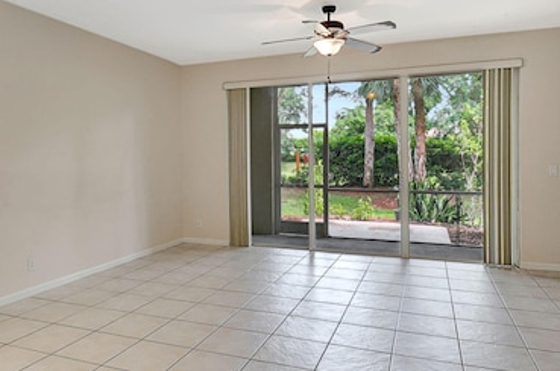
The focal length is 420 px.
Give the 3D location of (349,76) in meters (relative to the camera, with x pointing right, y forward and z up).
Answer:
(0.96, 5.91, 1.53)

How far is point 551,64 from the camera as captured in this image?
16.8ft

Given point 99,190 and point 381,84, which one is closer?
point 99,190

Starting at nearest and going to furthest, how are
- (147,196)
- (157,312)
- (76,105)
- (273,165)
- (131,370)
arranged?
(131,370) < (157,312) < (76,105) < (147,196) < (273,165)

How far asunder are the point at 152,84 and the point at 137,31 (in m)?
1.22

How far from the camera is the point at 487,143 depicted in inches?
212

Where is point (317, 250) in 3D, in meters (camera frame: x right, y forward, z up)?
(0.55, 6.34, -0.98)

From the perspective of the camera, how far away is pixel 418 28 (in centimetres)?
499

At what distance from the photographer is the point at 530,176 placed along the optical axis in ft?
17.2

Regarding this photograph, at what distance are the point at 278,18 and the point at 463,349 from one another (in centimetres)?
360

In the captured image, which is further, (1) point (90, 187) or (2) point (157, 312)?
(1) point (90, 187)

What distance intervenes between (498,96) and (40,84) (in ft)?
17.4

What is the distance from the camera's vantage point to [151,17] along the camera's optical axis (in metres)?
4.38

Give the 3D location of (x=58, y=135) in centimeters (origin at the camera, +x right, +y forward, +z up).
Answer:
(-244, 441, 55)

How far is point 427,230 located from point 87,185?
489 cm

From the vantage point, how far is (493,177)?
5393 millimetres

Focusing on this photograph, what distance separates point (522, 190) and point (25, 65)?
5797 millimetres

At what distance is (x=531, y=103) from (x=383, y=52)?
189 cm

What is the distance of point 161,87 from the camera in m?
6.22

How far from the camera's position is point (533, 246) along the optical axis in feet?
17.3

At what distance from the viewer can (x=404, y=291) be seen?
4.39 m

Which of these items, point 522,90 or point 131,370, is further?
point 522,90

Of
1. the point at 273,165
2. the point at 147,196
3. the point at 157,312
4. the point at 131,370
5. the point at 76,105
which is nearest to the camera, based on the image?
the point at 131,370
